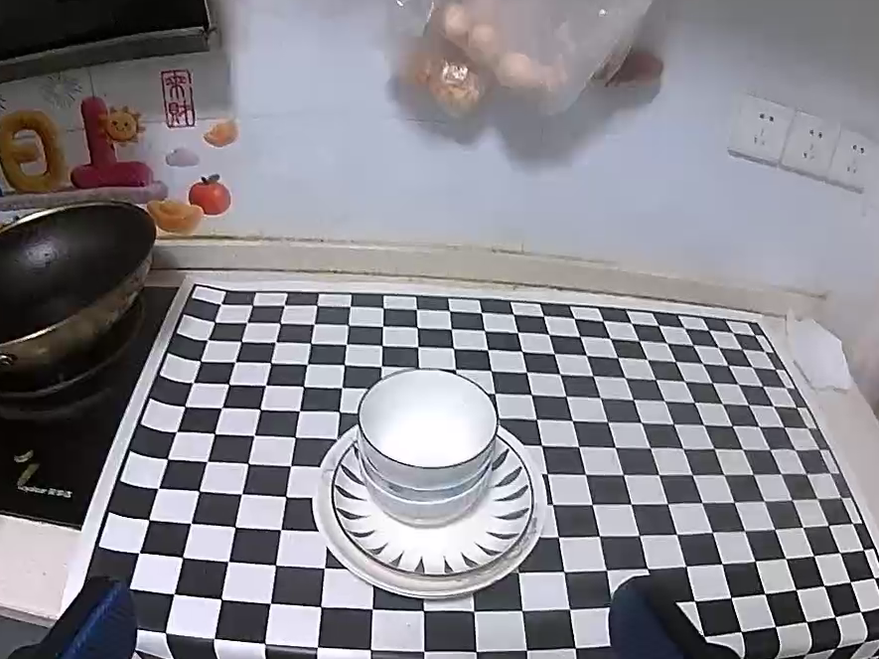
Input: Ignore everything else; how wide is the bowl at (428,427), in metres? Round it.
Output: 0.11 m
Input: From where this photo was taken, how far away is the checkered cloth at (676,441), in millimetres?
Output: 630 mm
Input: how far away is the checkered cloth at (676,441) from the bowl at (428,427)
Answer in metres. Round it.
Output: 0.34 m
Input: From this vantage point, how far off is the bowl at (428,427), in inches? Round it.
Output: 19 in
